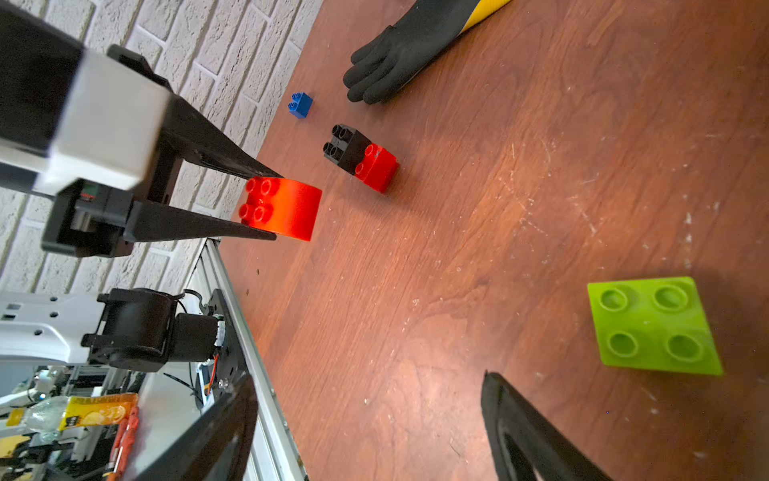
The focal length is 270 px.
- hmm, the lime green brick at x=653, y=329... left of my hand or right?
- right
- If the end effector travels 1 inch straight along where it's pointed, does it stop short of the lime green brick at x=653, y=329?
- no
